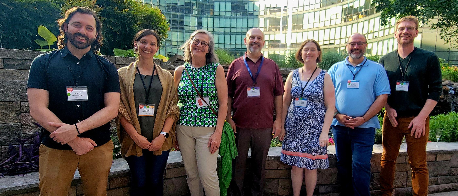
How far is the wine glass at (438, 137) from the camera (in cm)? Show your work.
Opposite edges: (438, 128), (438, 147)
Actual size ~ 26.9 cm
Apparent size = 147 - 128 = 19 px
Focal length ~ 250 px
Distance = focal length * actual size / apparent size = 250 * 26.9 / 19 = 353.9 cm
